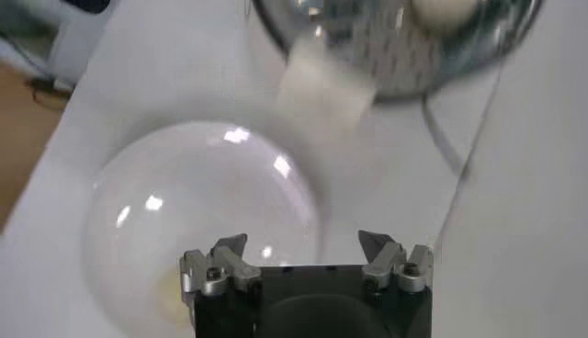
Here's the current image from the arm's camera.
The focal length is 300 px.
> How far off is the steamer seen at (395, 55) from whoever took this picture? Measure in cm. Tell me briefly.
33.8 centimetres from the camera.
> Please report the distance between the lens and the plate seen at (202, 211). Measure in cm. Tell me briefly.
42.7 centimetres.
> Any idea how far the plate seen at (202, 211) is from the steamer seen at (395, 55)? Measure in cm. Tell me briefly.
The distance is about 31.9 centimetres.
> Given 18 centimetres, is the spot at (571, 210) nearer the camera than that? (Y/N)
N.
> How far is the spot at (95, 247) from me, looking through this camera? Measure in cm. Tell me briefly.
It's roughly 39.0 centimetres from the lens.
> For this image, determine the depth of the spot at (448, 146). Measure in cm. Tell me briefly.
51.6 centimetres, roughly.
